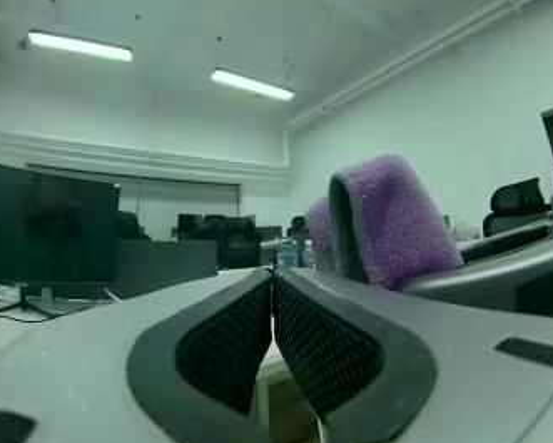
point-to-point distance the spot at pixel (209, 35)–the cloth @ (385, 219): 11.4 ft
measured depth of the cloth @ (385, 219): 0.4 ft
distance from camera to the spot at pixel (35, 134): 8.0 ft
the spot at pixel (50, 82) camera range: 8.3 ft
the spot at pixel (323, 278)-to-spot at pixel (211, 179) depth gap: 13.3 ft
the spot at pixel (306, 131) camera range: 13.8 ft
